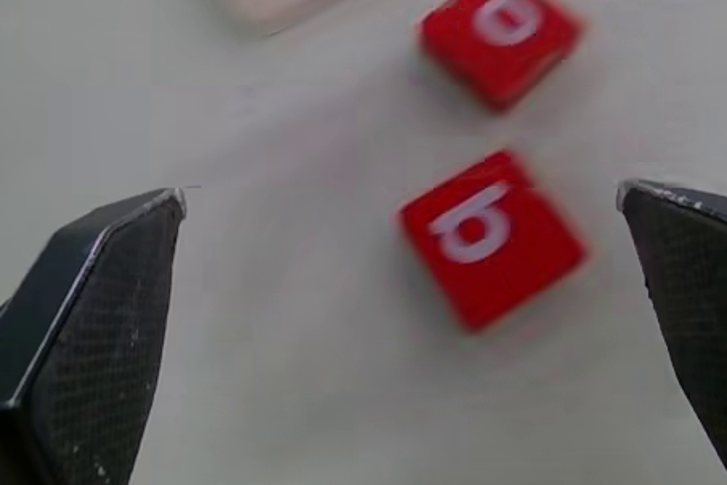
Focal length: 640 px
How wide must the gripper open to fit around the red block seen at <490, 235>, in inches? 1.2 inches
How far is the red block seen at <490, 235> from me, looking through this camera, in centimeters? 13.4 centimeters
